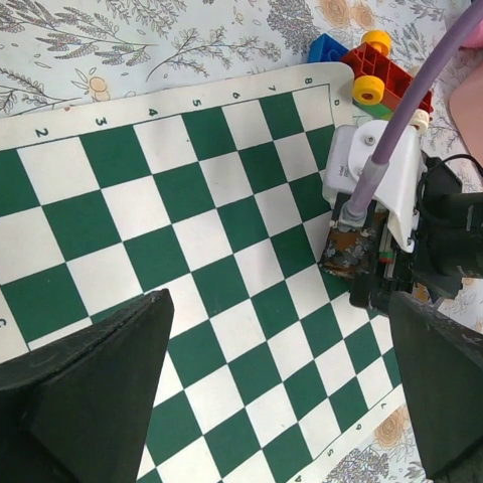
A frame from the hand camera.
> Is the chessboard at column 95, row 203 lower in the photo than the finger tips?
No.
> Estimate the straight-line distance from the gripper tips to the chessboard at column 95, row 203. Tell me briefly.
Around 184mm, I'd say.
